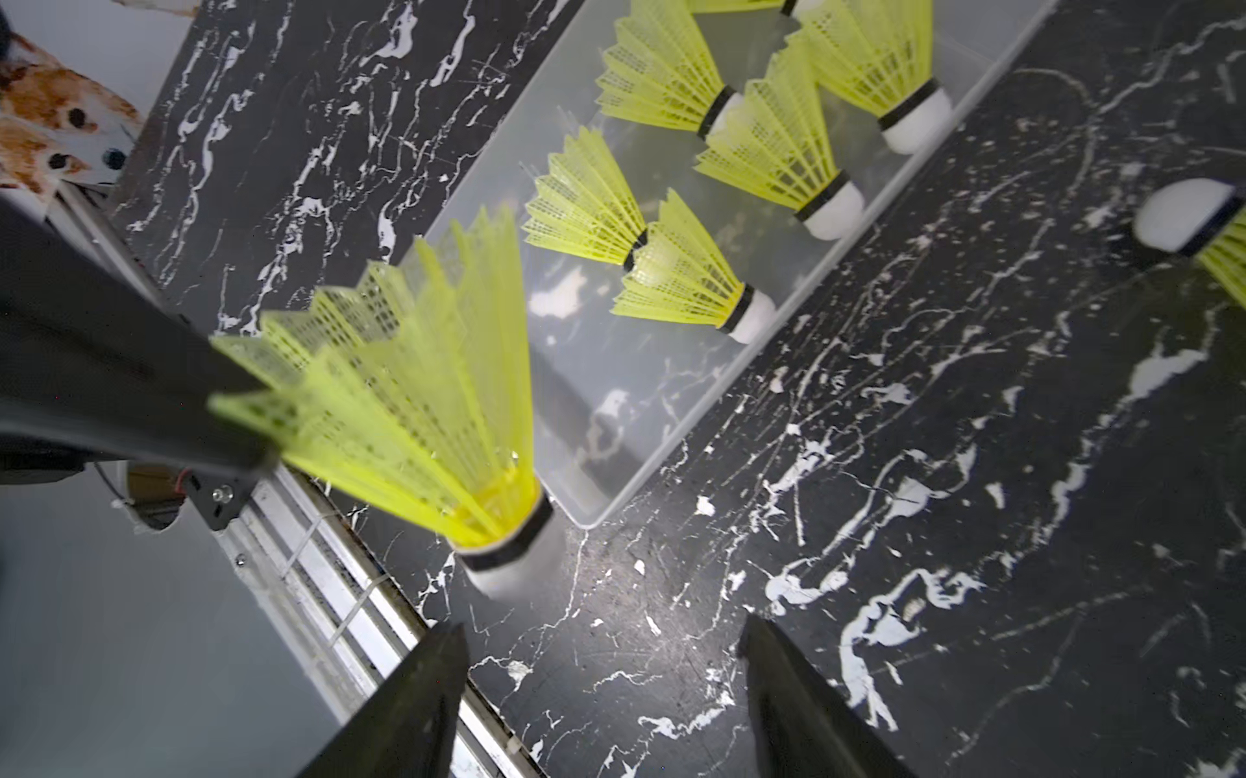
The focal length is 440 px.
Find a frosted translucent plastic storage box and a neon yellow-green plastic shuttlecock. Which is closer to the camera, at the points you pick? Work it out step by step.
Frosted translucent plastic storage box: at (629, 379), depth ≈ 26.0 cm
Neon yellow-green plastic shuttlecock: at (586, 220), depth ≈ 22.1 cm
Depths: 22.1 < 26.0
Closer: neon yellow-green plastic shuttlecock
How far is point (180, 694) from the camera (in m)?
0.372
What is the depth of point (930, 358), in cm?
21.5
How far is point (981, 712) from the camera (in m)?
0.203
